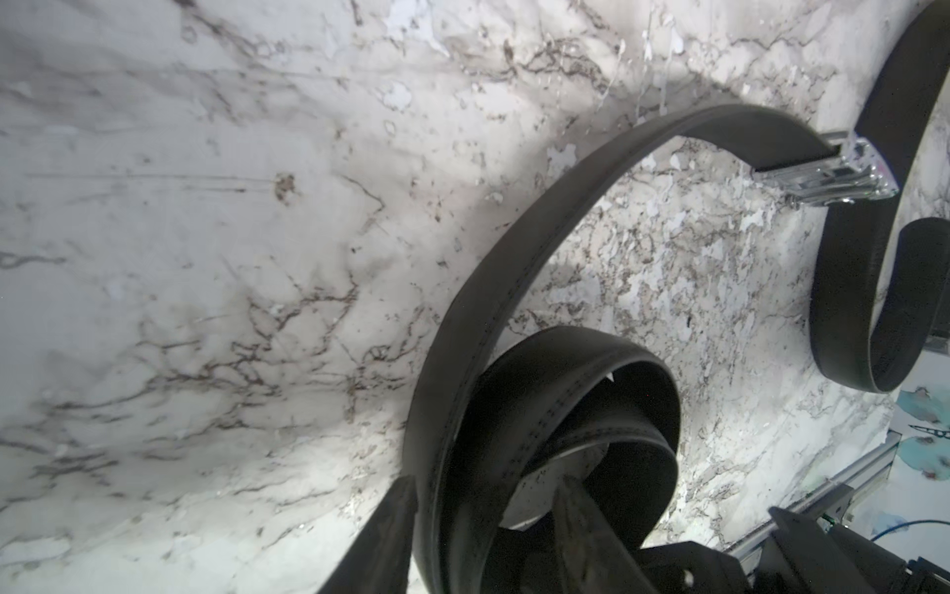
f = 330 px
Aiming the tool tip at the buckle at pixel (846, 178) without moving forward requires 0.205 m right and 0.063 m up.
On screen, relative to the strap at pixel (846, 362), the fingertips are lower.
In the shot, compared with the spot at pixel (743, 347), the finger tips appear lower.
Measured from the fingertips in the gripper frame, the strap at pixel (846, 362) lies 0.304 m right, 0.076 m down and 0.162 m forward.
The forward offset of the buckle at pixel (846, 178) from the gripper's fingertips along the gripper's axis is 0.132 m.
